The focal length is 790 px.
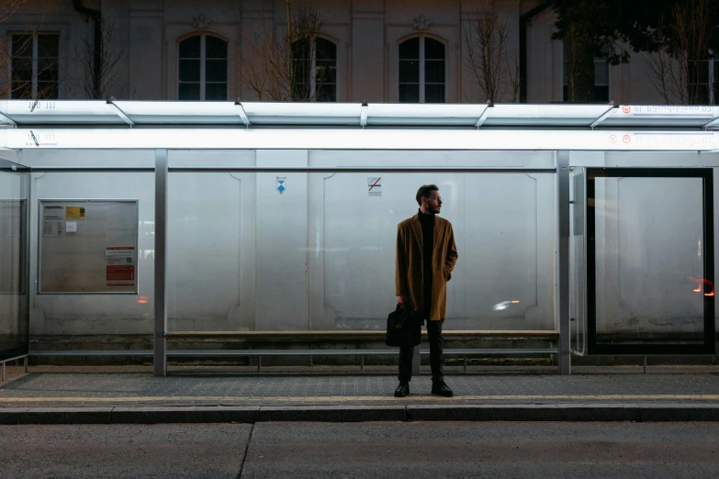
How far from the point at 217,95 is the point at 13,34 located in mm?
3836

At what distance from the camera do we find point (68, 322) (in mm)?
9609

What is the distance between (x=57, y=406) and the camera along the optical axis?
7.00 m

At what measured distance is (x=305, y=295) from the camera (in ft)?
31.1

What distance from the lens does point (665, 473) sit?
5199 millimetres

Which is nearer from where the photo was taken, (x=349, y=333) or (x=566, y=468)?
(x=566, y=468)

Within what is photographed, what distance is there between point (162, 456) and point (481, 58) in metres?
10.6

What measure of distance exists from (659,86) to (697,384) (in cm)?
768

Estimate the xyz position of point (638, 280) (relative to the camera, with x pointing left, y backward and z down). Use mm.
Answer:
(-3247, -9227, 475)

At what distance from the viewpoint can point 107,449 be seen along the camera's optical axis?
5.90 metres

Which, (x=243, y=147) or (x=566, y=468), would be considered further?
(x=243, y=147)

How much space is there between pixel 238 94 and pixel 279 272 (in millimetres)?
5807

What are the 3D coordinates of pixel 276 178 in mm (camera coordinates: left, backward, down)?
(985, -9453, -728)

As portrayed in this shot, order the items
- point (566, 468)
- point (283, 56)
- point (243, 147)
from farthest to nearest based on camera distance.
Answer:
point (283, 56) → point (243, 147) → point (566, 468)

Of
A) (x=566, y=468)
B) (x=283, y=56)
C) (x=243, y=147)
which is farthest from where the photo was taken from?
(x=283, y=56)

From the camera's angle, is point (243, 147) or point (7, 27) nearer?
point (243, 147)

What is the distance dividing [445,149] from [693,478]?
4.62 m

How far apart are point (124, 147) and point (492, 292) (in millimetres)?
4602

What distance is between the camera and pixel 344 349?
9.35 metres

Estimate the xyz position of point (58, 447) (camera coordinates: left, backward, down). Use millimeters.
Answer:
(2257, -5945, 1559)

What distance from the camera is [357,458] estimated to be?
5617 millimetres

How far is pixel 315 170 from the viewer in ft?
30.1

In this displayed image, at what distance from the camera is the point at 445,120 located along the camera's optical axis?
29.5 feet
